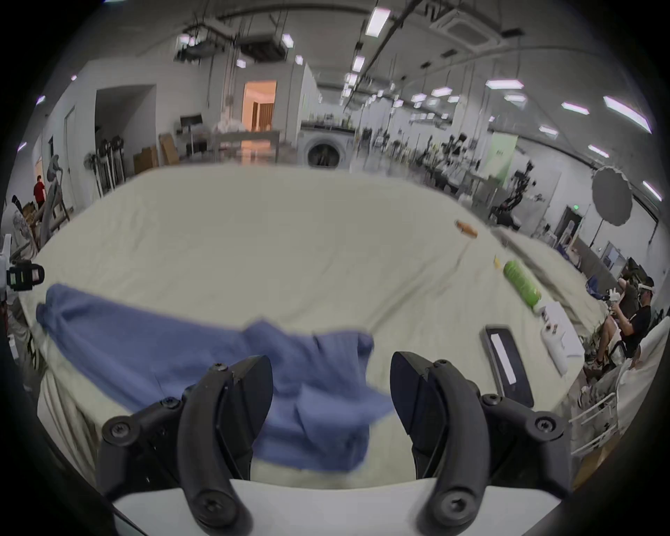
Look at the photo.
Who's farther from the camera here, the spot at column 346, row 132 or the spot at column 445, row 238? spot at column 346, row 132
Who's farther from the camera here, the spot at column 234, row 276 or the spot at column 249, row 317? spot at column 234, row 276
Who's farther from the camera here, the spot at column 188, row 246 or the spot at column 274, row 112? spot at column 274, row 112
In three-dimensional space, how far apart are the spot at column 188, row 246 and the spot at column 274, row 112 (m)? Number only. 7.003
Taking 0.16 meters as the threshold, is the spot at column 469, row 362 beyond it from the camera? yes
What is the direct line distance between the spot at column 445, row 238 and the spot at column 234, row 276 (m)? Number only. 0.551
